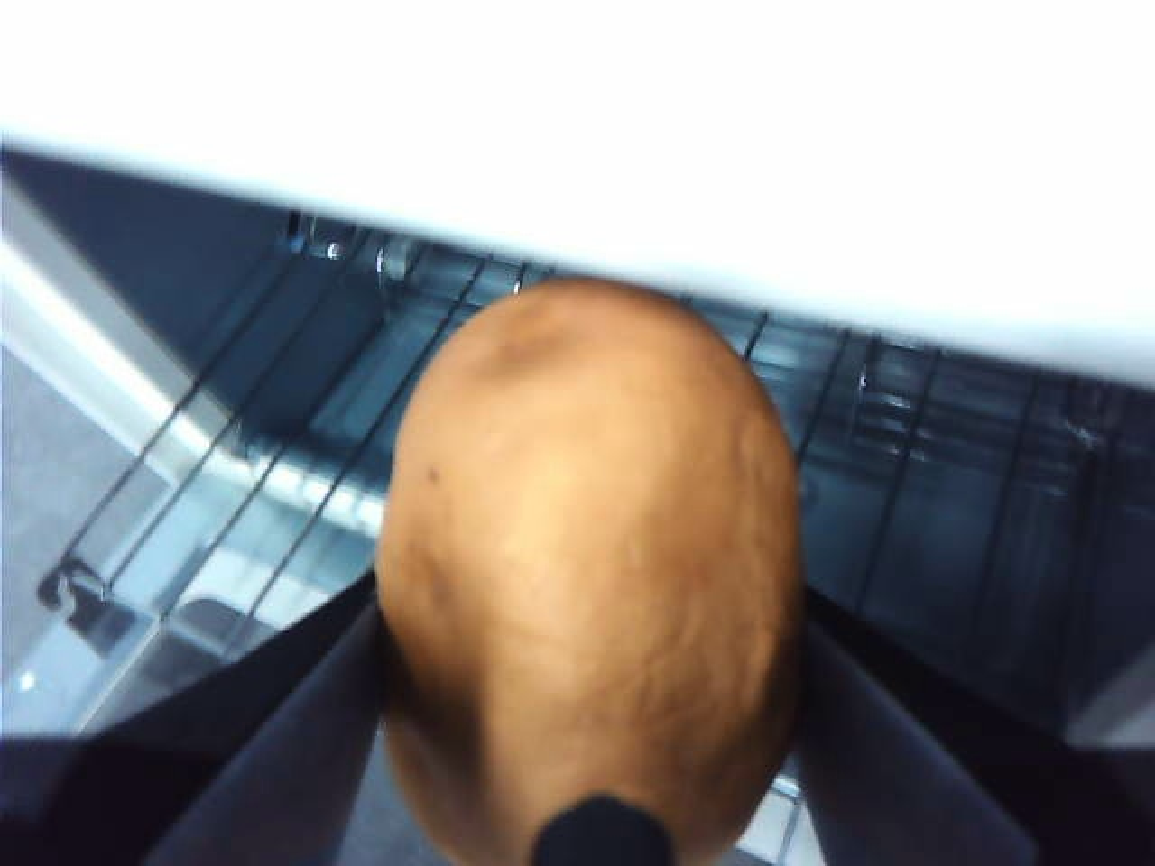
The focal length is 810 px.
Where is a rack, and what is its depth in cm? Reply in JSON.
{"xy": [230, 527], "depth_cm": 25.6}
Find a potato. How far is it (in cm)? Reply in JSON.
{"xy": [587, 561], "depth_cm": 8.4}
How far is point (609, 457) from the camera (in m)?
0.088
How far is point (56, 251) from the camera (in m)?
0.207
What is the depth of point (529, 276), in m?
0.284
